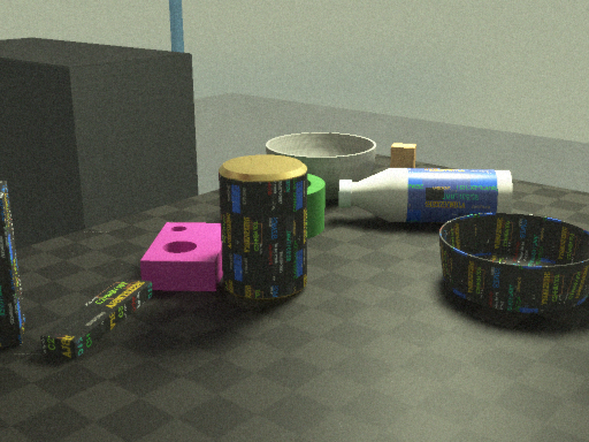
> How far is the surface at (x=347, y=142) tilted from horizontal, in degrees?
86
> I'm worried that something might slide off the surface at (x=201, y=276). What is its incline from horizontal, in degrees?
90
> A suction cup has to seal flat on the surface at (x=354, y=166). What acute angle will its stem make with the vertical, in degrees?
83
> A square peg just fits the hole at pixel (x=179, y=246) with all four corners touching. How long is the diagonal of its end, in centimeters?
3
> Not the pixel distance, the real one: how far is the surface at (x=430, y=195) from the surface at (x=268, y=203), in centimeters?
25
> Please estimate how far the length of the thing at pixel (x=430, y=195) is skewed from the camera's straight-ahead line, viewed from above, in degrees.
84
